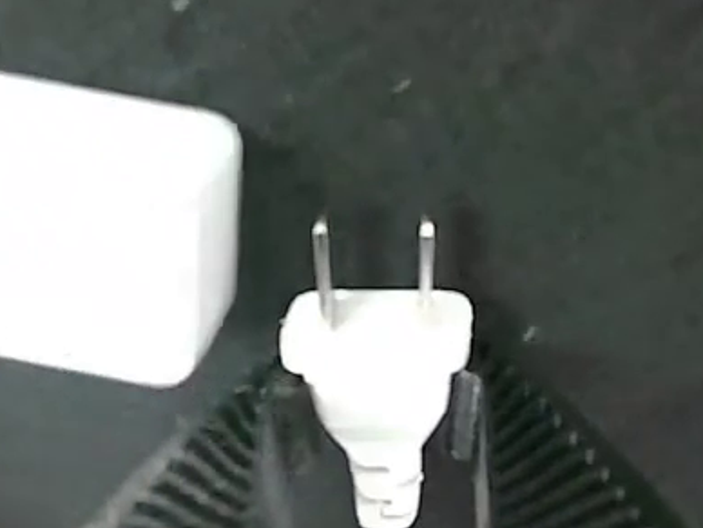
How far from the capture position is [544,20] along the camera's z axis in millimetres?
96

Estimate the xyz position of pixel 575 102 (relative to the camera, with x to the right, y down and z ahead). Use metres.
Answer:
(0.028, -0.020, 0.100)

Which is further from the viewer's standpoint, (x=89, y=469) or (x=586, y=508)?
(x=89, y=469)

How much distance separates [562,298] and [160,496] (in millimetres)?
58

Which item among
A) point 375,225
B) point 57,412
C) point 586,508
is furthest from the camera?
point 57,412

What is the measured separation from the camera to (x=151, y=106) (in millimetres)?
105

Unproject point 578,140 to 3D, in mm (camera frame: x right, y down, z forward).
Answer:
(29, -16, 102)

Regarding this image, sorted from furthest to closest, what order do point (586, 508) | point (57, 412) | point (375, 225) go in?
1. point (57, 412)
2. point (375, 225)
3. point (586, 508)

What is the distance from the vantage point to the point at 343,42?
0.101 metres

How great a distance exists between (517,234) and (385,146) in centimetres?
2.2

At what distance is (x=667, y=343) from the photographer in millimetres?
114

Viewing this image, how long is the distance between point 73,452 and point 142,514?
50 millimetres

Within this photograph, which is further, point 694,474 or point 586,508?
point 694,474

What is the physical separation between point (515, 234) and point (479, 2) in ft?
0.101

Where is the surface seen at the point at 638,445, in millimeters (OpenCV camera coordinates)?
(44, 28, 123)

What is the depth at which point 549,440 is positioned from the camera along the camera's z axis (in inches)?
4.03

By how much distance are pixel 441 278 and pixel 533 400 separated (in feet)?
0.068

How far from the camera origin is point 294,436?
11.5cm

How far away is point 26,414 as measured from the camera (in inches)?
5.32

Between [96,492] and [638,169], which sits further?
[96,492]

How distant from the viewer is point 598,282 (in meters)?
0.111

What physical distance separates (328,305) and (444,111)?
0.103ft

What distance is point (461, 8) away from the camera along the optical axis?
97 mm
